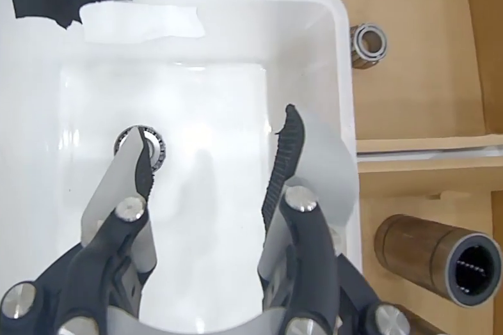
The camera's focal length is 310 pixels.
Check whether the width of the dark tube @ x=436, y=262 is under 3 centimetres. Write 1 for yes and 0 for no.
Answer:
0
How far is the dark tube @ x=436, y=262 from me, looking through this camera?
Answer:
19 centimetres
